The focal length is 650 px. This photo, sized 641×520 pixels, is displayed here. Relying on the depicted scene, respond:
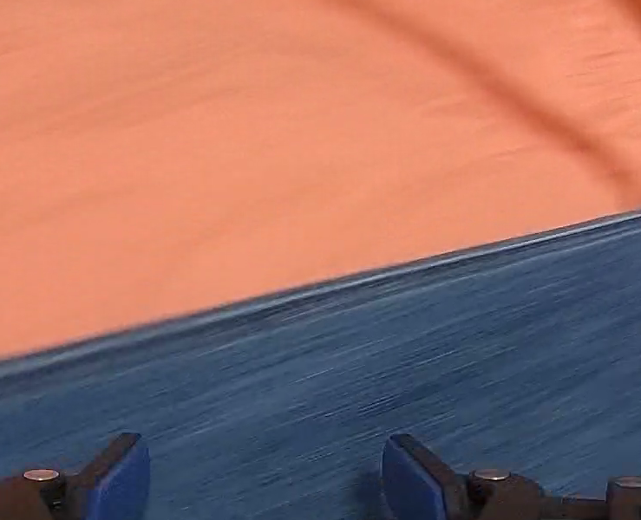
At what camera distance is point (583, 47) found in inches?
13.56

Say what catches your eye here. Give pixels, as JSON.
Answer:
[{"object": "rumpled orange bed sheet", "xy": [88, 61]}]

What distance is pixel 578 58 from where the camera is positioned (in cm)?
33.6

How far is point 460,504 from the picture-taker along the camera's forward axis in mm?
101

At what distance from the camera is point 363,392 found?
0.183 metres

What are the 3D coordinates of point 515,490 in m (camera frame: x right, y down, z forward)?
(0.033, 0.037, 0.098)

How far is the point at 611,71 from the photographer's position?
1.086 feet

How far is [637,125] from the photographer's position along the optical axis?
0.302 m

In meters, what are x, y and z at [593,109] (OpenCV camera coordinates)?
(0.141, -0.078, 0.305)

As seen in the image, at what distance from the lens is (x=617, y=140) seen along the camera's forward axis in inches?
11.51

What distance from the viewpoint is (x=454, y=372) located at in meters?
0.191
